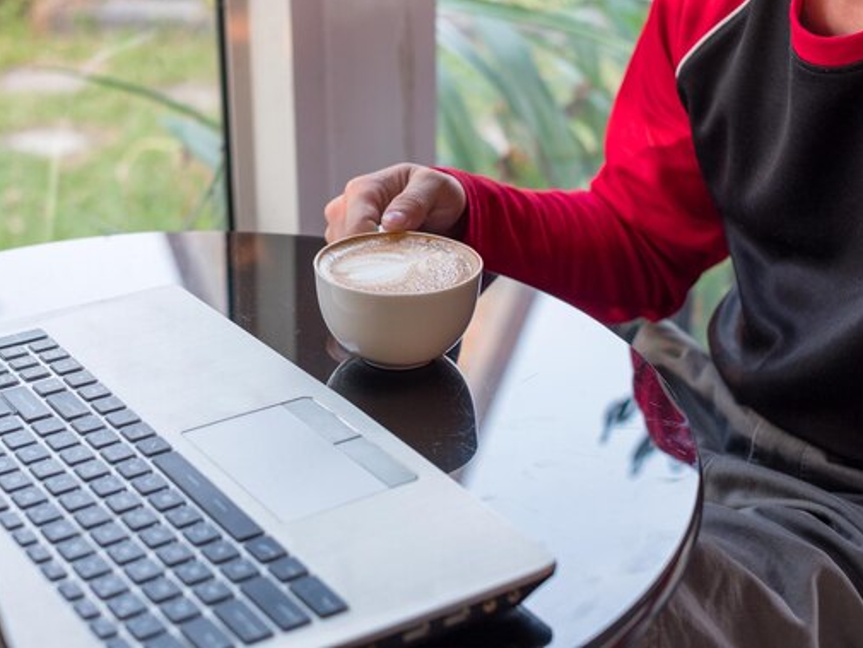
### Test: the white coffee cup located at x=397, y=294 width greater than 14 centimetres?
nope

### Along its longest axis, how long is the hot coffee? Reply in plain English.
The estimate for the length of the hot coffee is 10.1 centimetres.

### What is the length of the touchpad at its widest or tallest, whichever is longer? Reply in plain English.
The span of the touchpad along its longest direction is 13.4 centimetres.

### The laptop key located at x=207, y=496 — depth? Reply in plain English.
From where the picture was taken, the laptop key located at x=207, y=496 is about 107.4 centimetres away.

